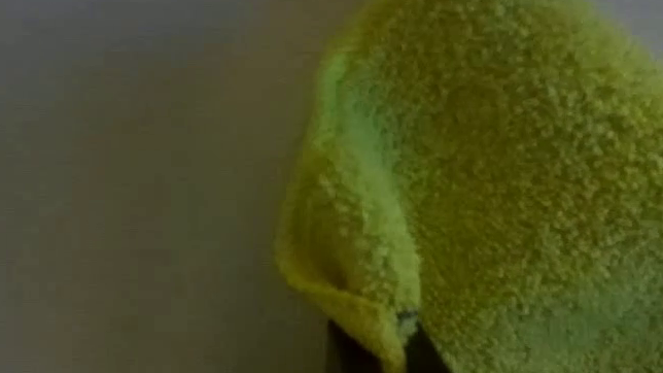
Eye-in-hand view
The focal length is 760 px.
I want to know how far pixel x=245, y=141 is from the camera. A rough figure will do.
18 centimeters
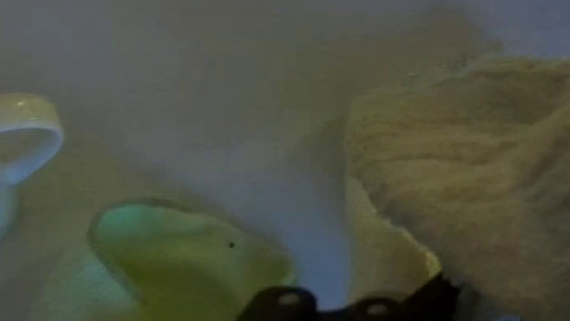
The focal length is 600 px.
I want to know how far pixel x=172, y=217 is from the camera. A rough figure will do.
34 centimeters
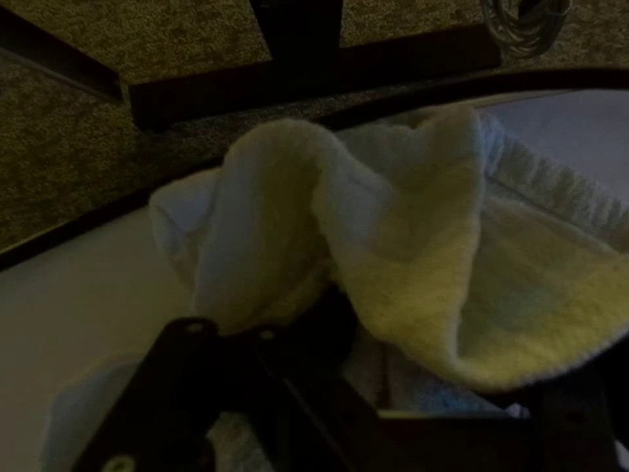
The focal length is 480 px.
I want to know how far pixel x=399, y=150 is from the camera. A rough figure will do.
14 centimeters
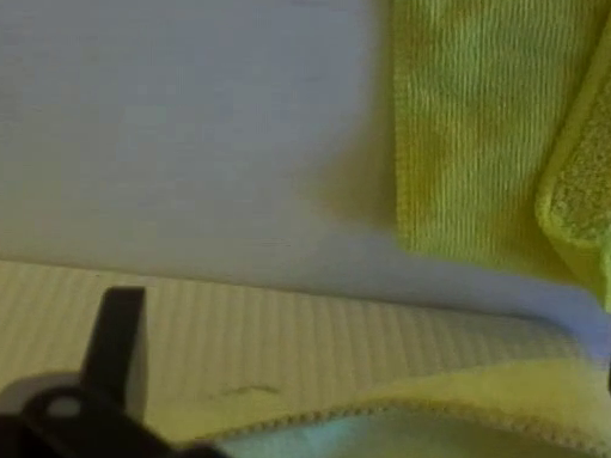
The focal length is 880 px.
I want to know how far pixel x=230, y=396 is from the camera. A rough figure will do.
22 centimeters
